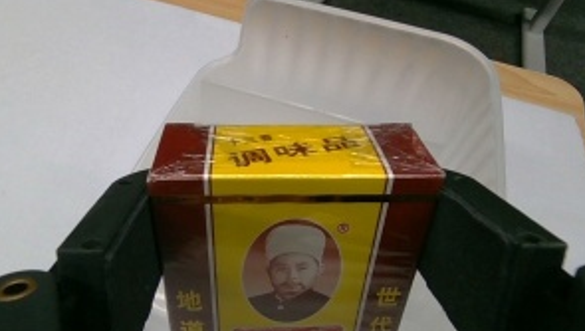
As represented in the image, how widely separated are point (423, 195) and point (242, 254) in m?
0.04

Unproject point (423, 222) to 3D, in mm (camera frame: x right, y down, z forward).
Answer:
(26, 11, 88)

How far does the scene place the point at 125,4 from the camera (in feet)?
1.16

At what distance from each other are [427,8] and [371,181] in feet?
5.75

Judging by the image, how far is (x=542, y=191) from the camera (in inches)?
11.50

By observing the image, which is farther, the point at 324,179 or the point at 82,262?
the point at 324,179

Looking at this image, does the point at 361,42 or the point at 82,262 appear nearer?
the point at 82,262

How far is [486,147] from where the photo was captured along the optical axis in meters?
0.18

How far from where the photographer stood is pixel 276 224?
0.09 meters

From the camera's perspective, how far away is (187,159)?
84 mm

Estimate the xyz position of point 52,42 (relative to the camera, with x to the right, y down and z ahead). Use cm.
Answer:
(-18.4, -9.5, 31.5)

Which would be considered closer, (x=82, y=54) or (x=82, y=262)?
(x=82, y=262)

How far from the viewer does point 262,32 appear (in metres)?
0.23

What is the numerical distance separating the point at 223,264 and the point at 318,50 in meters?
0.17

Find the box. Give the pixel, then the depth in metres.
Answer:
(294, 264), 0.091 metres

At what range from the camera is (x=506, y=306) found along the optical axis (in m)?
0.07

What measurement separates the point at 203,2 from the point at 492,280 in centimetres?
38.8

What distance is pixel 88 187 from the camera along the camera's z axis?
0.24 meters
